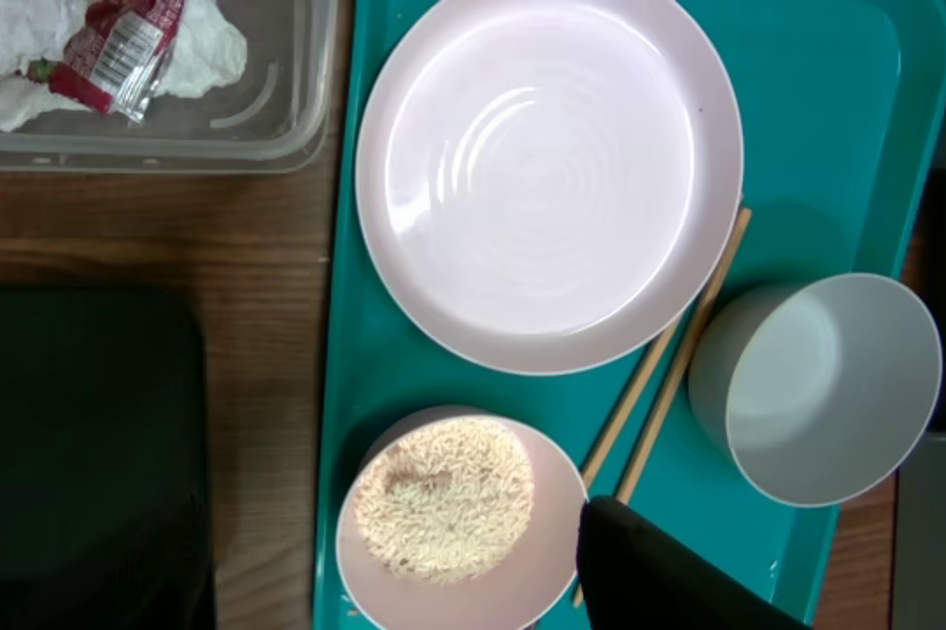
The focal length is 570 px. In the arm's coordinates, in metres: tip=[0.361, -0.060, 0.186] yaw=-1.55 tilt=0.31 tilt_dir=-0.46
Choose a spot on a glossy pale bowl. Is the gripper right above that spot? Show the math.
Glossy pale bowl: pixel (493, 602)
Where the gripper would land: (338, 320)
Error right in the image ≈ 0.077 m
Error up in the image ≈ -0.146 m
Image right, in the arm's axes = (cos(yaw), sin(yaw)) = (cos(-1.55), sin(-1.55)) = (0.021, -1.000)
Image up, in the arm's axes = (-sin(yaw), cos(yaw)) = (1.000, 0.021)
Move = error right × image right + error up × image up = 0.077 × (0.021, -1.000) + (-0.146) × (1.000, 0.021) = (-0.144, -0.080) m
Target = tip + move = (0.361, -0.060) + (-0.144, -0.080) = (0.217, -0.140) m
Length of the move = √((-0.144)² + (-0.080)²) = 0.165 m
Lined up (within 0.02 m)? 0.165 ≥ 0.02, so no
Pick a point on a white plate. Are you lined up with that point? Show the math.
White plate: pixel (552, 158)
Where the gripper would land: (338, 320)
Error right in the image ≈ 0.104 m
Error up in the image ≈ 0.078 m
Image right, in the arm's axes = (cos(yaw), sin(yaw)) = (cos(-1.55), sin(-1.55)) = (0.021, -1.000)
Image up, in the arm's axes = (-sin(yaw), cos(yaw)) = (1.000, 0.021)
Move = error right × image right + error up × image up = 0.104 × (0.021, -1.000) + 0.078 × (1.000, 0.021) = (0.080, -0.102) m
Target = tip + move = (0.361, -0.060) + (0.080, -0.102) = (0.441, -0.162) m
Length of the move = √(0.080² + (-0.102)²) = 0.130 m
Lined up (within 0.02 m)? 0.130 ≥ 0.02, so no
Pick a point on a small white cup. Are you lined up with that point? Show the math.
Small white cup: pixel (817, 368)
Where the gripper would land: (338, 320)
Error right in the image ≈ 0.272 m
Error up in the image ≈ -0.034 m
Image right, in the arm's axes = (cos(yaw), sin(yaw)) = (cos(-1.55), sin(-1.55)) = (0.021, -1.000)
Image up, in the arm's axes = (-sin(yaw), cos(yaw)) = (1.000, 0.021)
Move = error right × image right + error up × image up = 0.272 × (0.021, -1.000) + (-0.034) × (1.000, 0.021) = (-0.028, -0.273) m
Target = tip + move = (0.361, -0.060) + (-0.028, -0.273) = (0.333, -0.333) m
Length of the move = √((-0.028)² + (-0.273)²) = 0.274 m
Lined up (within 0.02 m)? 0.274 ≥ 0.02, so no
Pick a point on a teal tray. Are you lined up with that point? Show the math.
Teal tray: pixel (840, 63)
Where the gripper would land: (338, 320)
Error right in the image ≈ 0.258 m
Error up in the image ≈ 0.129 m
Image right, in the arm's axes = (cos(yaw), sin(yaw)) = (cos(-1.55), sin(-1.55)) = (0.021, -1.000)
Image up, in the arm's axes = (-sin(yaw), cos(yaw)) = (1.000, 0.021)
Move = error right × image right + error up × image up = 0.258 × (0.021, -1.000) + 0.129 × (1.000, 0.021) = (0.134, -0.255) m
Target = tip + move = (0.361, -0.060) + (0.134, -0.255) = (0.495, -0.315) m
Length of the move = √(0.134² + (-0.255)²) = 0.288 m
Lined up (within 0.02 m)? 0.288 ≥ 0.02, so no
